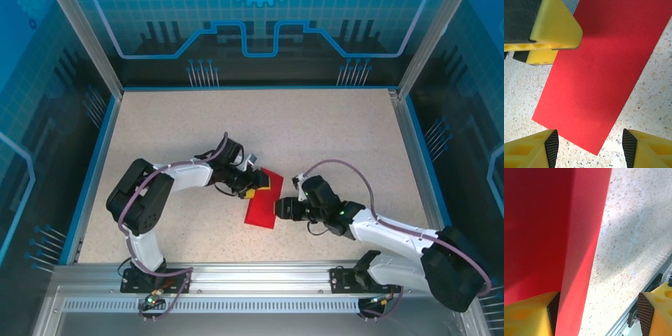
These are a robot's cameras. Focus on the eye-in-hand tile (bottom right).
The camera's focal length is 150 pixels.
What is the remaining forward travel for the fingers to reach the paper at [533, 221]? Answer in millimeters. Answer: 16 millimeters forward.
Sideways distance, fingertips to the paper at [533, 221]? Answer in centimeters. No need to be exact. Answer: About 4 centimeters to the left.
